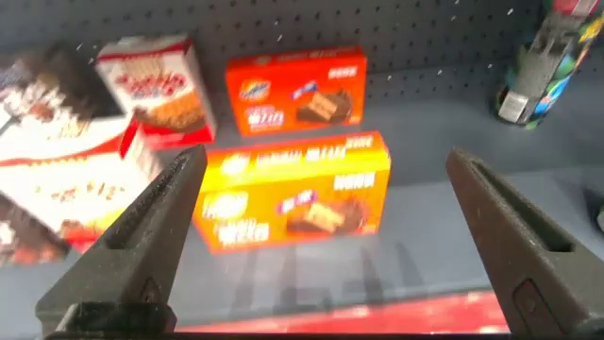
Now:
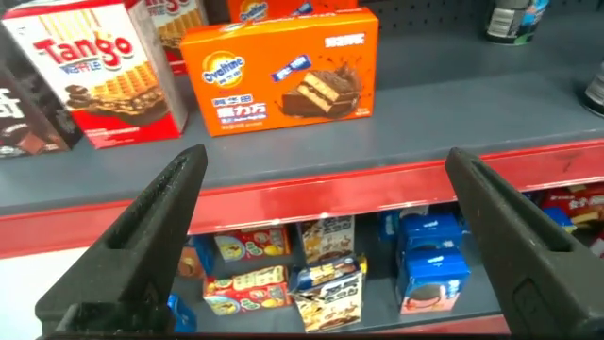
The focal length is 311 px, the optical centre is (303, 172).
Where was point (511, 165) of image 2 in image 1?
hidden
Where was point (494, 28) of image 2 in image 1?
[506, 111]
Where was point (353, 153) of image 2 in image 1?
[358, 287]
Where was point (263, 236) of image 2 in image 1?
hidden
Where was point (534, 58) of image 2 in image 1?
[545, 149]
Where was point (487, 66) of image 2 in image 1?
[496, 158]
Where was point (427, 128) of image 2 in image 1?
[433, 253]
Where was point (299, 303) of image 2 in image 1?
out of view
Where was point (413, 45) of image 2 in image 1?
[421, 120]
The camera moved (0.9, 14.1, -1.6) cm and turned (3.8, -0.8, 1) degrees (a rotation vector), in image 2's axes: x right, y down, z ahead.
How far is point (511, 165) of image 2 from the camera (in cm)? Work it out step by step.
Match in image 1: hidden, so can't triangulate
Depth by eye ≈ 28.5 cm
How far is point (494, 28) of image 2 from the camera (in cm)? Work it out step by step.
Match in image 1: (506, 111)
Lens distortion: small
Corrected for the turn = (506, 111) rotated by (-3.8, 0.8, -1) degrees = (509, 128)
Shift in y = 128 − 28 = 100 px
Pixels from centre = 128 − 172 = -44 px
Depth = (focal length × move down − pixels from centre × move ahead) ÷ shift = (311 × 14.1 − (-44) × (-1.6)) ÷ 100 = (4385.1 − 70.4) ÷ 100 = 4314.7 ÷ 100 = 43.1 cm
